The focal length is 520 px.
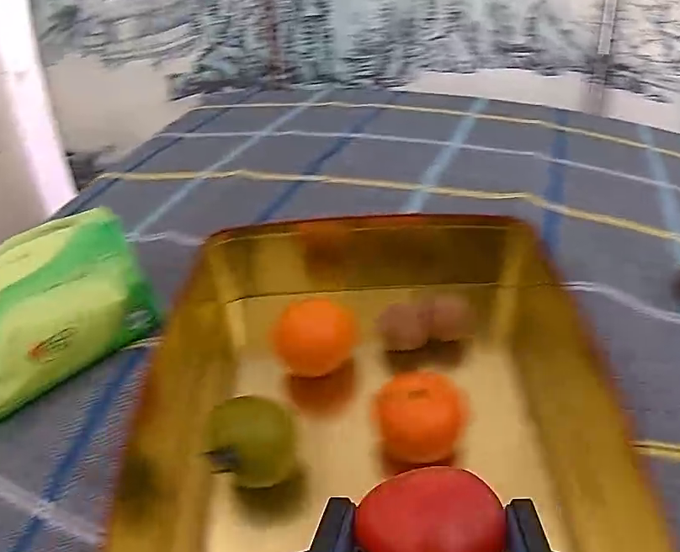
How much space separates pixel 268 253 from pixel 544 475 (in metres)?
0.182

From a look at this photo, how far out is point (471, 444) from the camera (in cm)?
20.7

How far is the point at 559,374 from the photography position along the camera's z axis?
0.721ft

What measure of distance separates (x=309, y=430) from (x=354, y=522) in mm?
120

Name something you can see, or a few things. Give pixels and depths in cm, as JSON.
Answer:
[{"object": "red fruit", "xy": [432, 551], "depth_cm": 9.1}, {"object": "green fruit", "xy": [255, 442], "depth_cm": 18.4}, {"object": "gold tin tray", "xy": [604, 467], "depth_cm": 16.6}, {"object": "green tissue pack", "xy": [49, 315], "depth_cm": 24.3}]

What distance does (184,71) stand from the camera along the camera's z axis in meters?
0.813

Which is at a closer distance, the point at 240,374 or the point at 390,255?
the point at 240,374

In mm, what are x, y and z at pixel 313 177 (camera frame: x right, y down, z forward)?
(-24, -85, 440)

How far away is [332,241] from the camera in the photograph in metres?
0.283

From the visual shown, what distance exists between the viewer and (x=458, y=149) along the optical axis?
1.568ft

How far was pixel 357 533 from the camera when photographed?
100 mm

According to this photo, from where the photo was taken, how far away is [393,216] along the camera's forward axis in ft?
0.909

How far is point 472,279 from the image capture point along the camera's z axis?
0.958 feet

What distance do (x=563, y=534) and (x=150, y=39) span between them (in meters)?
0.905

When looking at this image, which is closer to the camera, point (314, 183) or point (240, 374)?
point (240, 374)

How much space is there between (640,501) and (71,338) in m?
0.269

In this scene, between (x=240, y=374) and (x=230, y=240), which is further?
(x=230, y=240)

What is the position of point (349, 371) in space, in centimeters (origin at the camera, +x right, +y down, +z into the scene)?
(0.4, 4.6, 24.8)
